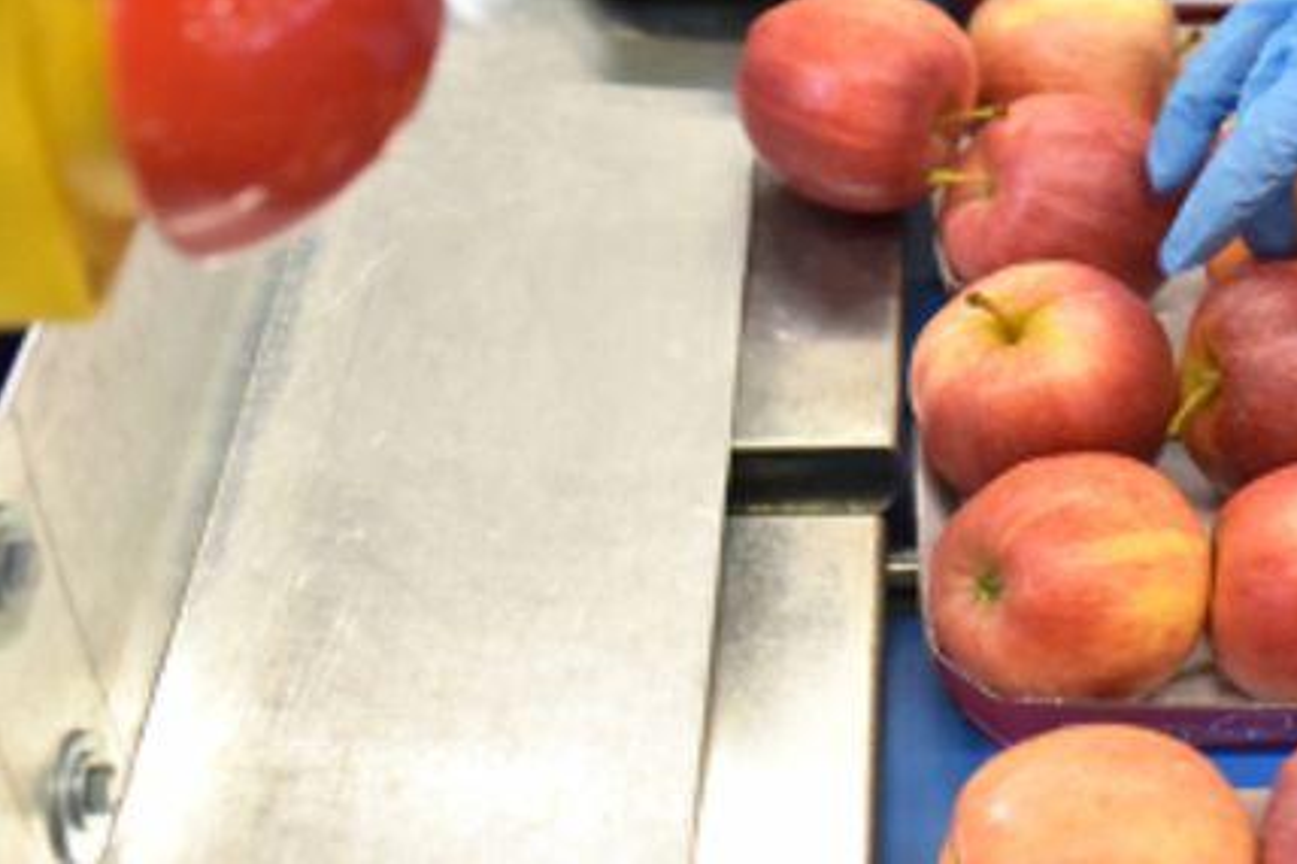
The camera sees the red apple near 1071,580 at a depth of 1.013 m.
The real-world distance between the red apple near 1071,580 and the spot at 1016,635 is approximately 0.021 m.
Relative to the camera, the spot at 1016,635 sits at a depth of 1.017 m.
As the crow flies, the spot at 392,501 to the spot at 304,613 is 0.044 m.
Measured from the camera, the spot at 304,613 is 1.016 m away.
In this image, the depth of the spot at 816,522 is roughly 1.081 m.
